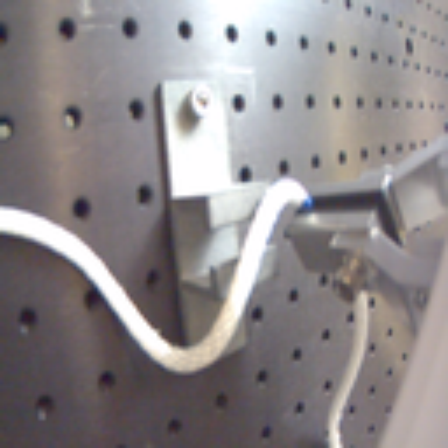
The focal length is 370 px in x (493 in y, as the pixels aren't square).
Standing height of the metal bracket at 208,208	2.8 centimeters
